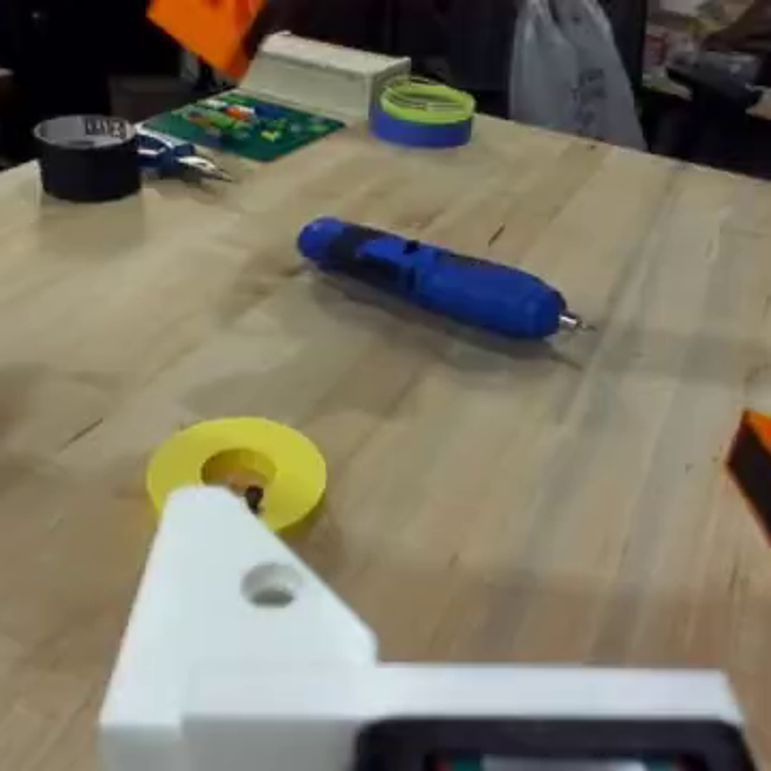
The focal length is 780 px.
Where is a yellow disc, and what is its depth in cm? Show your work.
Position in the image: (240, 452)
Edges: (153, 456), (324, 482)
Span in pixels = √((324 - 153)² + (482 - 456)²) = 173 px
Physical span ≈ 8.7 cm
Distance from the camera = focal length × physical span / span in pixels = 780 × 8.7 / 173 = 39.2 cm
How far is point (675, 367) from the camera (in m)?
0.534
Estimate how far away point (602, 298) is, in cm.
60.8
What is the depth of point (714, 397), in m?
0.509
